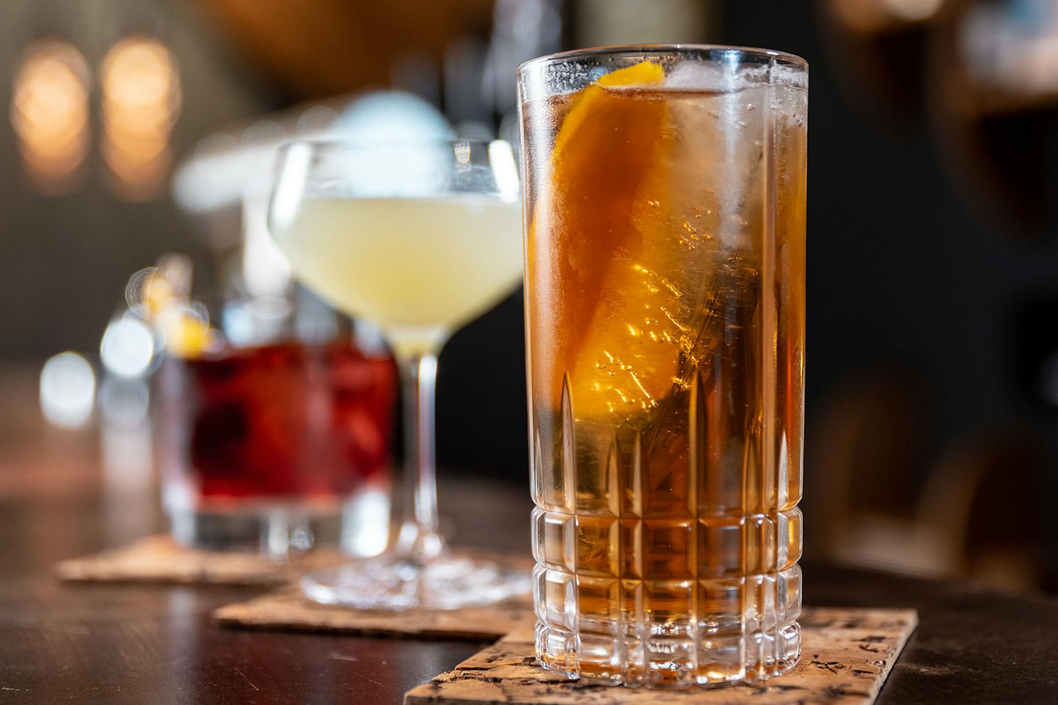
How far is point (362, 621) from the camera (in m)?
0.56
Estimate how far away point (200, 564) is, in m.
0.66
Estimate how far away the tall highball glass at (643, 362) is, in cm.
48.7
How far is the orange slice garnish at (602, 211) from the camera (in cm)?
48.8
